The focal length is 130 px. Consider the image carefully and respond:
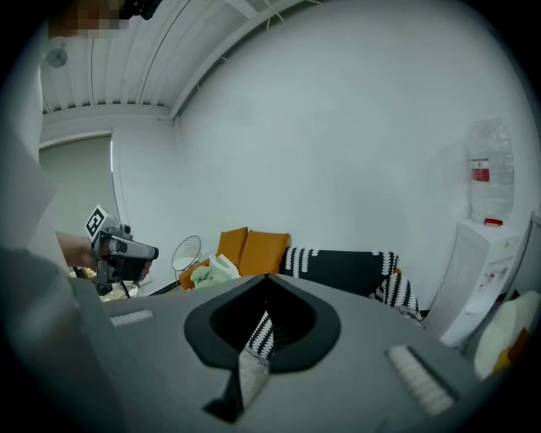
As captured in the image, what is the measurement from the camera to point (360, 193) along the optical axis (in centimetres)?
74.8

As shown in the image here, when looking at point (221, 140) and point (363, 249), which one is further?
point (221, 140)

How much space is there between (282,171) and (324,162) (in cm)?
34.3

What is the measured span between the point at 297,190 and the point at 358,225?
1.740 feet

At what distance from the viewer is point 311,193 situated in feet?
3.098

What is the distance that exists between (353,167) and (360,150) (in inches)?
4.85

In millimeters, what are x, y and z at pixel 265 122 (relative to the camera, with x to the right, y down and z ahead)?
(-26, -835, 1030)

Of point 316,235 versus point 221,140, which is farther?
point 221,140

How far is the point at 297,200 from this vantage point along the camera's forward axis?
3.333 feet

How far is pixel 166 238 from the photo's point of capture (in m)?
1.735

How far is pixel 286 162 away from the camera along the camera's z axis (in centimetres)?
100.9

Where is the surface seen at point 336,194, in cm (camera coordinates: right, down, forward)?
(48.3, -13.5, 84.0)

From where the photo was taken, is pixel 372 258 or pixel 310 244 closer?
pixel 372 258

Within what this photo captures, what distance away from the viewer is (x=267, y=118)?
1016 millimetres

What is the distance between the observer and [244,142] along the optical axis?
3.942 feet

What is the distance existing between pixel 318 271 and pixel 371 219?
1.844ft

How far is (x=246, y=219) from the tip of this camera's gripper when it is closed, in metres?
1.265

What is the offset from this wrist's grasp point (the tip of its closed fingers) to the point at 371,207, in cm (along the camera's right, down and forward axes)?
(69.4, -9.0, 61.3)

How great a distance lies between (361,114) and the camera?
0.615 metres

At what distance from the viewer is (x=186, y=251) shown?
1.893 m

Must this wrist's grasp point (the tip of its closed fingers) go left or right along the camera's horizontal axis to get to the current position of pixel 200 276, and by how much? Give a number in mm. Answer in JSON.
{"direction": "left", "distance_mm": 667}

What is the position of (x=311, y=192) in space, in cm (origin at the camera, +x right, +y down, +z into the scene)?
(32.7, -15.8, 94.3)

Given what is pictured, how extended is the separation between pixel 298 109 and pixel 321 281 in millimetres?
1400

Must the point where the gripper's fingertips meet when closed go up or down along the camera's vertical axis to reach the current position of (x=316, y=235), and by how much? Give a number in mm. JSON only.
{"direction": "down", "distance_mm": 127}

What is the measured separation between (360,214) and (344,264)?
0.388 metres
